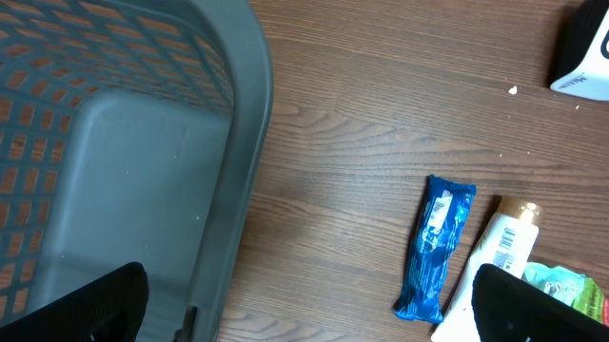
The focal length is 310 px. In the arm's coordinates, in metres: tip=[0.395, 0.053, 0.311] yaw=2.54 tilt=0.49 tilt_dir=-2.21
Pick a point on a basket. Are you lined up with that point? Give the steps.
Basket: at (100, 66)
Going straight down, the gripper lands at: (300, 205)
Error right in the image ≈ -0.208 m
Error up in the image ≈ 0.148 m
Image right, in the arm's axes = (cos(yaw), sin(yaw)) = (cos(2.54), sin(2.54)) = (-0.824, 0.566)
Image up, in the arm's axes = (-sin(yaw), cos(yaw)) = (-0.566, -0.824)
Move = error right * image right + error up * image up = -0.208 * (-0.824, 0.566) + 0.148 * (-0.566, -0.824) = (0.088, -0.240) m
New position = tip + move = (0.395, 0.053) + (0.088, -0.240) = (0.483, -0.187) m
Length of the move = sqrt(0.088^2 + (-0.240)^2) = 0.256 m
Lined up (within 0.02 m)? 0.256 >= 0.02, so no
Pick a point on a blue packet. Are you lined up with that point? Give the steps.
Blue packet: at (442, 218)
Going straight down, the gripper lands at: (300, 205)
Error right in the image ≈ 0.177 m
Error up in the image ≈ -0.012 m
Image right, in the arm's axes = (cos(yaw), sin(yaw)) = (cos(2.54), sin(2.54)) = (-0.824, 0.566)
Image up, in the arm's axes = (-sin(yaw), cos(yaw)) = (-0.566, -0.824)
Move = error right * image right + error up * image up = 0.177 * (-0.824, 0.566) + (-0.012) * (-0.566, -0.824) = (-0.139, 0.110) m
New position = tip + move = (0.395, 0.053) + (-0.139, 0.110) = (0.256, 0.163) m
Length of the move = sqrt((-0.139)^2 + 0.110^2) = 0.177 m
Lined up (within 0.02 m)? 0.177 >= 0.02, so no
